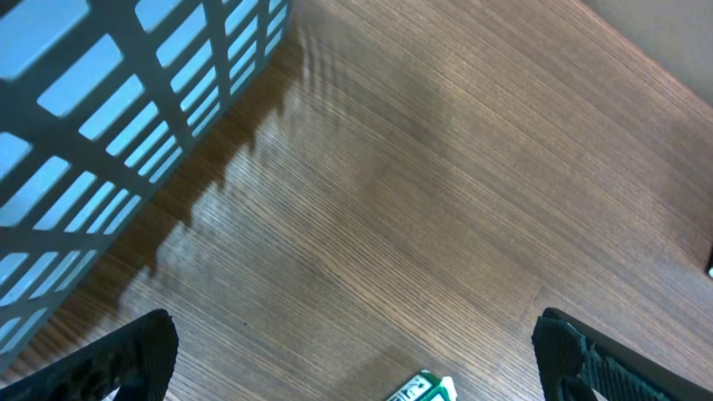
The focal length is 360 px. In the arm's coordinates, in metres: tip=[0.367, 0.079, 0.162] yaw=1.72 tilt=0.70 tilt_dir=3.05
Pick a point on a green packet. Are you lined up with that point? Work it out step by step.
Green packet: at (425, 383)
Spot straight below the gripper: (307, 299)
Gap right in the picture ≈ 0.081 m
Gap up in the picture ≈ -0.056 m
Picture right, in the arm's axes = (cos(yaw), sin(yaw)) = (cos(1.72), sin(1.72)) = (-0.149, 0.989)
Picture up, in the arm's axes = (-sin(yaw), cos(yaw)) = (-0.989, -0.149)
Move = gap right × picture right + gap up × picture up = 0.081 × (-0.149, 0.989) + (-0.056) × (-0.989, -0.149) = (0.043, 0.088) m
Goal = tip + move = (0.367, 0.079) + (0.043, 0.088) = (0.410, 0.167) m
Distance to move = √(0.043² + 0.088²) = 0.098 m
Lined up (within 0.02 m)? 0.098 ≥ 0.02, so no
